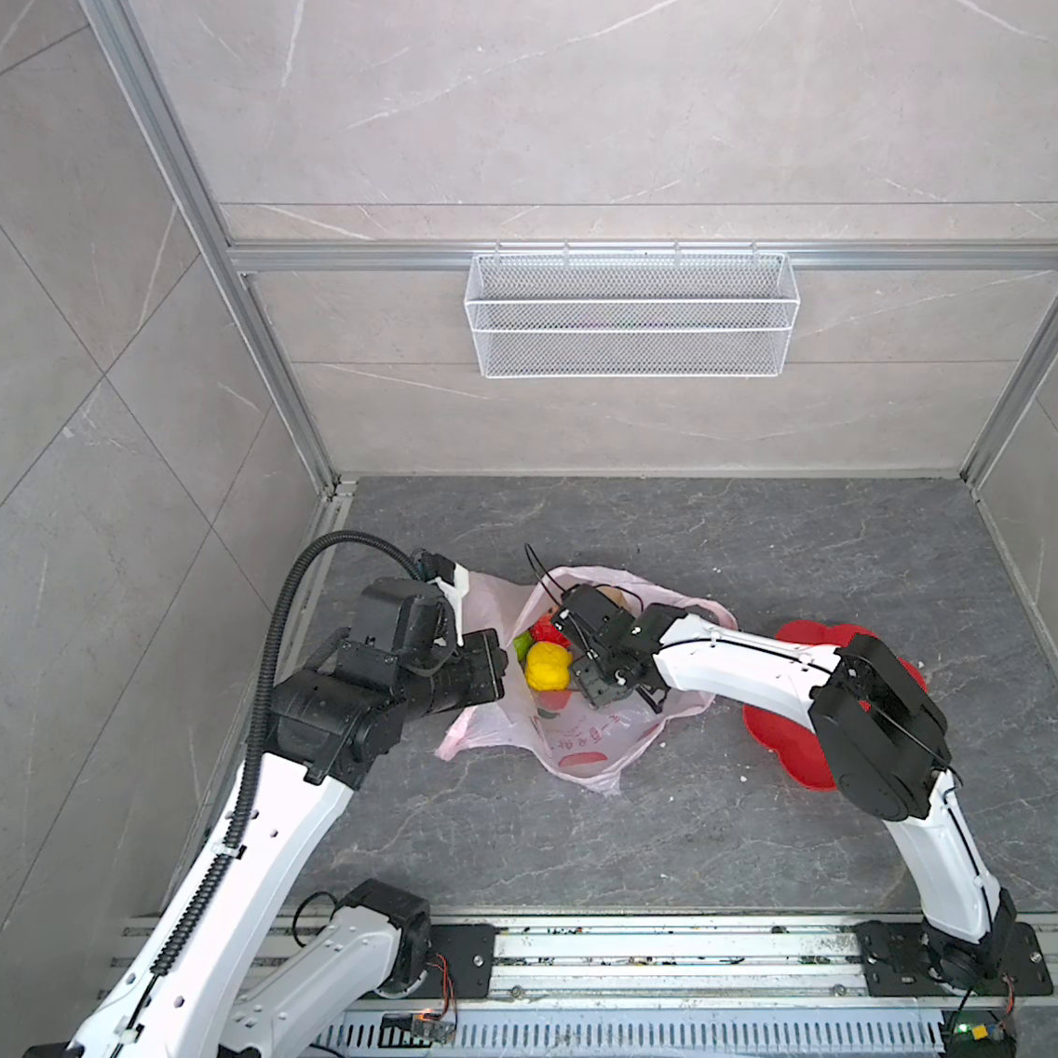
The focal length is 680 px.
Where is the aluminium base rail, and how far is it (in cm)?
(454, 970), 74.2 cm
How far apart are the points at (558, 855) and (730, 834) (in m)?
0.214
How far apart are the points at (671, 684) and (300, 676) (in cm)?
34.1
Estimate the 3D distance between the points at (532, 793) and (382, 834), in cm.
18.9
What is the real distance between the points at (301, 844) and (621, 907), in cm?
47.4
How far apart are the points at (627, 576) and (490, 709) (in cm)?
23.1
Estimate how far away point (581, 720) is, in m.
0.895
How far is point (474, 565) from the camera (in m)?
1.109
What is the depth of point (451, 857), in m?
0.825
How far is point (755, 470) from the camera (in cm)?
127.5
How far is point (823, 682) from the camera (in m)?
0.547
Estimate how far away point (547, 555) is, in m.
1.126
